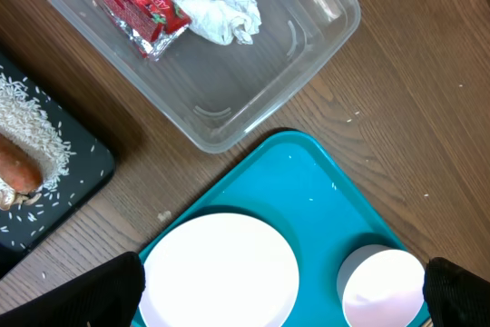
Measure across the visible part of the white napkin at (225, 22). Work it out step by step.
Actual size ≈ 6.5 cm
Opposite edges: (192, 22), (260, 22)
Size in pixels = 260 − 192 = 68 px
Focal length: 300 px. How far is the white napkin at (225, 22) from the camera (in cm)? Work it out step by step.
Distance = focal length × actual size ÷ size in pixels = 300 × 6.5 ÷ 68 = 28.7 cm
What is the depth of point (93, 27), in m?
0.289
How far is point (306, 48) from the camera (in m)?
0.344
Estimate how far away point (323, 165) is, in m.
0.368
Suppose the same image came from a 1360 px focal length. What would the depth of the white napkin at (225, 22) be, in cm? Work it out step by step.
Distance = focal length × actual size ÷ size in pixels = 1360 × 6.5 ÷ 68 = 130.0 cm
